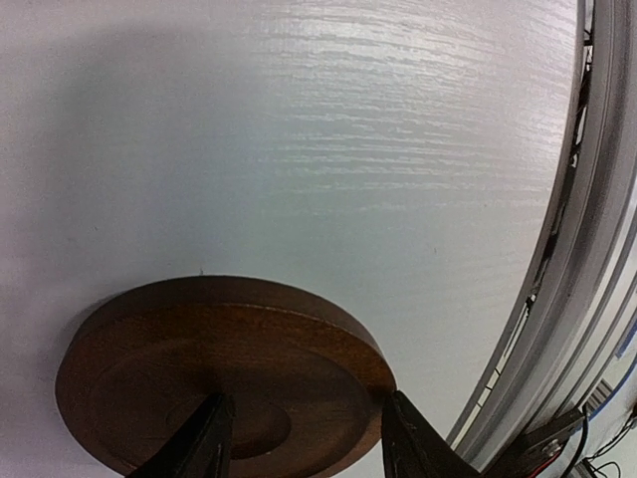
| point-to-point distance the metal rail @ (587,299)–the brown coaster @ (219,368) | 13.7 cm. |
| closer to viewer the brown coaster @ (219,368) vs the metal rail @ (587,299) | The brown coaster. |
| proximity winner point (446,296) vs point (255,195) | Point (255,195). |
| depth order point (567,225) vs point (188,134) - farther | Point (567,225). |
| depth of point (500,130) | 7.5 cm. |
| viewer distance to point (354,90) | 6.5 cm. |
